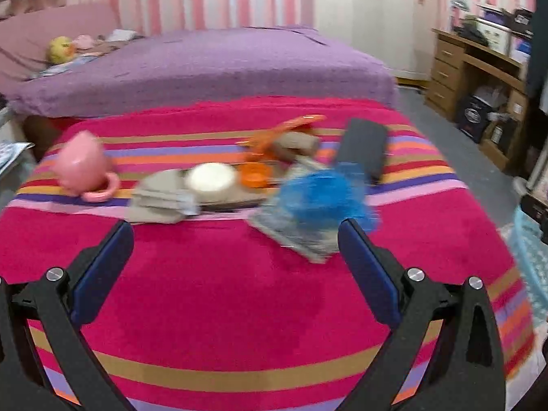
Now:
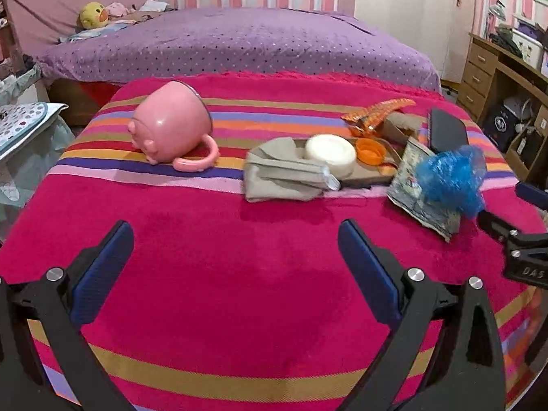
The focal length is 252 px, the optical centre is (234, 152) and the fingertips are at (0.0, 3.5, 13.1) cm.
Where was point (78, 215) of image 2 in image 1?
[22, 240]
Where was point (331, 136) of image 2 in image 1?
[215, 164]
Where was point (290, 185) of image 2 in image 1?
[161, 211]
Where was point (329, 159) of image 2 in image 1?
[203, 187]
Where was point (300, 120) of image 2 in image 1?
[198, 150]
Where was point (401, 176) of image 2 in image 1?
[278, 197]
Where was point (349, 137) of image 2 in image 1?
[239, 162]
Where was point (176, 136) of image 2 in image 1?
[84, 175]
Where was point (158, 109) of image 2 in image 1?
[73, 154]
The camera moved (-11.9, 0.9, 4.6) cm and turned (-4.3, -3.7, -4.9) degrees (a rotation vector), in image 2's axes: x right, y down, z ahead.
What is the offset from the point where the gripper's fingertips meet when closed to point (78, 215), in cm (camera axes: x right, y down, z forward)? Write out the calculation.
Same point in image 1: (22, 240)
Lens distortion: too large to triangulate
Depth ≈ 20.3 cm
Right of the camera ≈ -15.1 cm
Down from the camera ≈ 6.1 cm
Offset = (right, down, depth) − fingertips = (-15.1, 6.1, 20.3) − (0.0, 3.5, 13.1) = (-15.1, 2.6, 7.2) cm
Between the fingers? no
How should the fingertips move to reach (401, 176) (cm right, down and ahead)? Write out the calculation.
Same point in image 1: (278, 197)
Lens distortion: too large to triangulate
Depth ≈ 22.4 cm
Right of the camera ≈ 17.8 cm
Down from the camera ≈ 2.5 cm
Offset = (right, down, depth) − fingertips = (17.8, 2.5, 22.4) − (0.0, 3.5, 13.1) = (17.8, -1.0, 9.3) cm
Between the fingers? no
